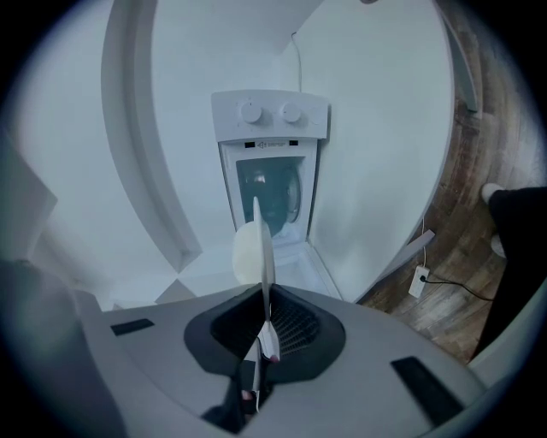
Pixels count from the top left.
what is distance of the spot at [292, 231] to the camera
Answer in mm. 469 mm from the camera.
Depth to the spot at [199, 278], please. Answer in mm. It's about 677 mm away.
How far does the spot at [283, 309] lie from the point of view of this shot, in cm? It's about 8.7 cm away.
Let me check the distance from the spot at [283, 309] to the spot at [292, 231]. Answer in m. Looks like 0.388 m.
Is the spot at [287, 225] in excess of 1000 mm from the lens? No.
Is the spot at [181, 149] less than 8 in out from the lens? No.
